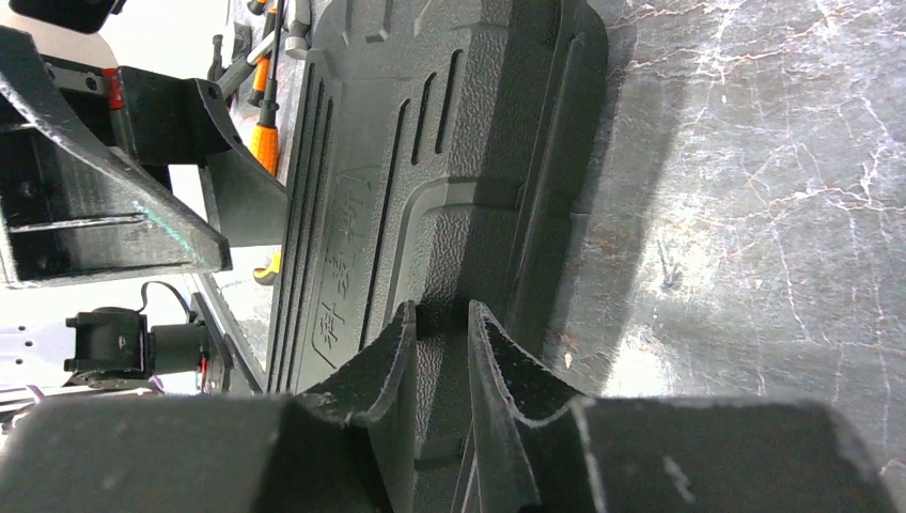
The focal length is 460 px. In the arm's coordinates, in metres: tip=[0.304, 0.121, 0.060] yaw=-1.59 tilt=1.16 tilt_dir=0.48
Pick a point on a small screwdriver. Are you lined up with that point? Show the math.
Small screwdriver: at (265, 138)
Where the gripper would land if lowered straight down: (524, 306)
Gap right in the image ~ -0.304 m
Gap up in the image ~ 0.139 m
Image right, in the arm's axes = (cos(yaw), sin(yaw)) = (cos(-1.59), sin(-1.59)) = (-0.019, -1.000)
Image up, in the arm's axes = (-sin(yaw), cos(yaw)) = (1.000, -0.019)
Move = gap right * image right + gap up * image up = -0.304 * (-0.019, -1.000) + 0.139 * (1.000, -0.019) = (0.145, 0.301) m
Goal = tip + move = (0.304, 0.121) + (0.145, 0.301) = (0.449, 0.422) m
Distance to move = sqrt(0.145**2 + 0.301**2) = 0.334 m
Lined up (within 0.02 m)? 0.334 >= 0.02, so no
